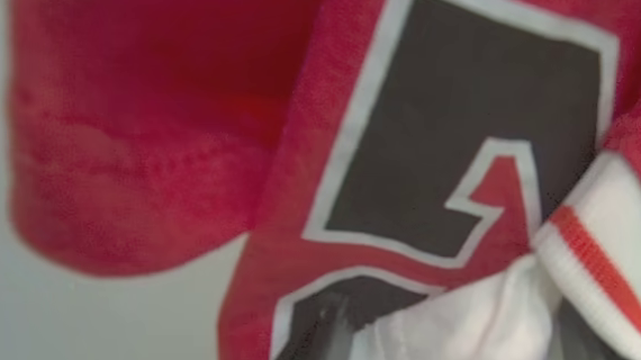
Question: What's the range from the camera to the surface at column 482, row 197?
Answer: around 3.8 inches

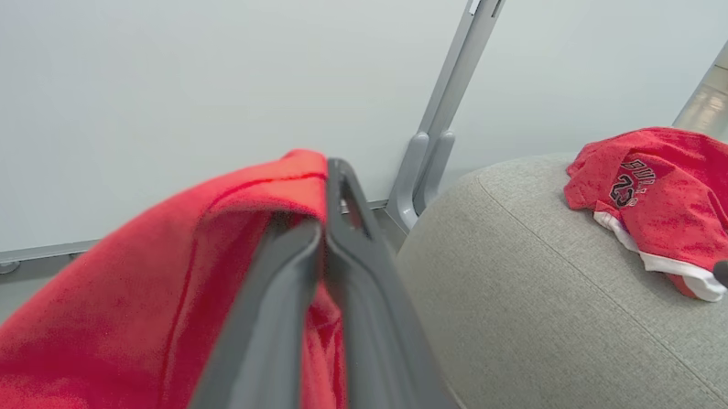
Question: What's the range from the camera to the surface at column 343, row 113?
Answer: around 28.0 inches

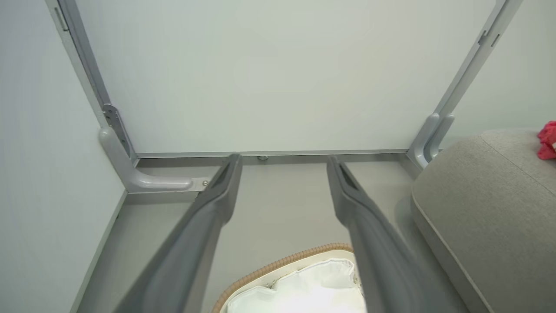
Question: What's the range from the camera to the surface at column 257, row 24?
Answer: around 17.8 inches

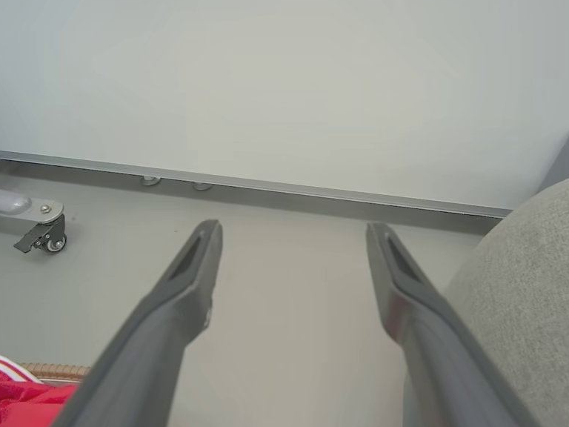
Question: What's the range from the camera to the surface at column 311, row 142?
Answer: around 20.8 inches

